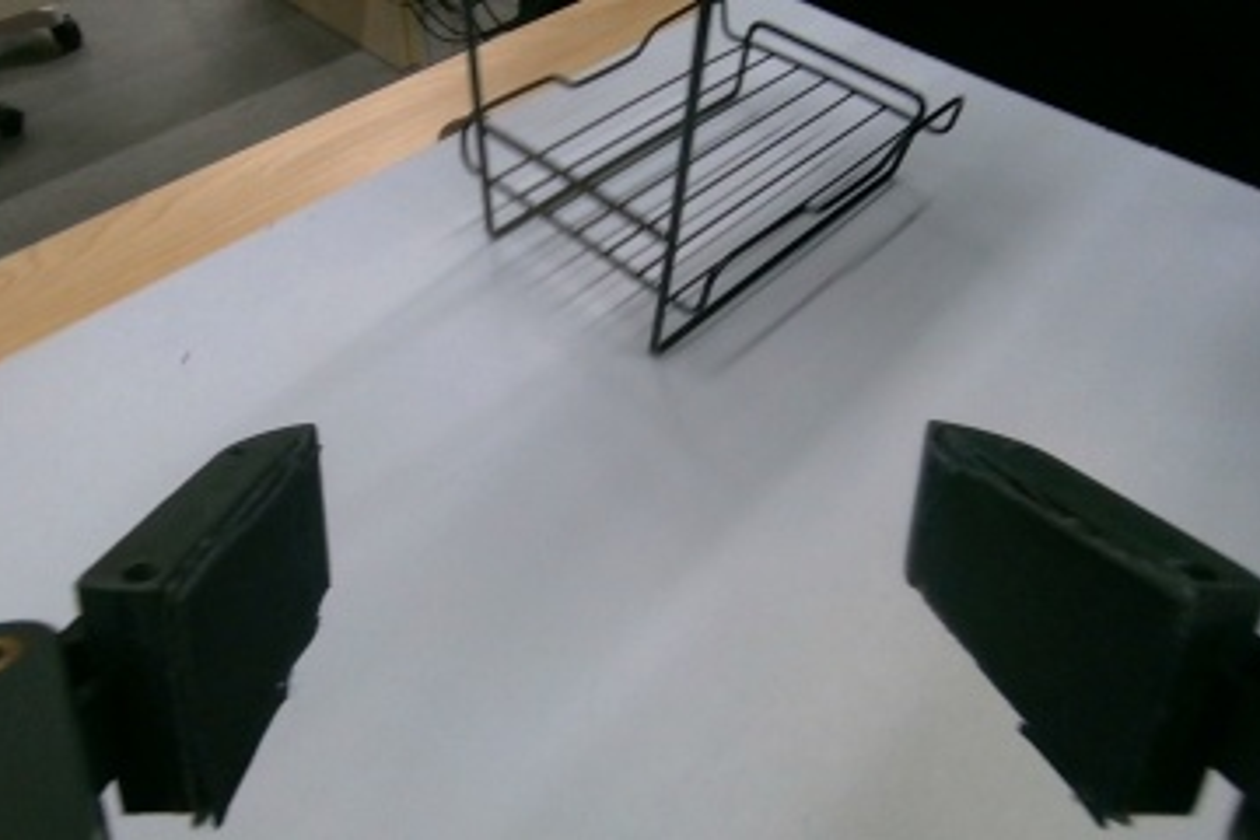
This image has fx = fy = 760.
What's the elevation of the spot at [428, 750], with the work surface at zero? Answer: 0.0 centimeters
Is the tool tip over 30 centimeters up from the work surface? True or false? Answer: false
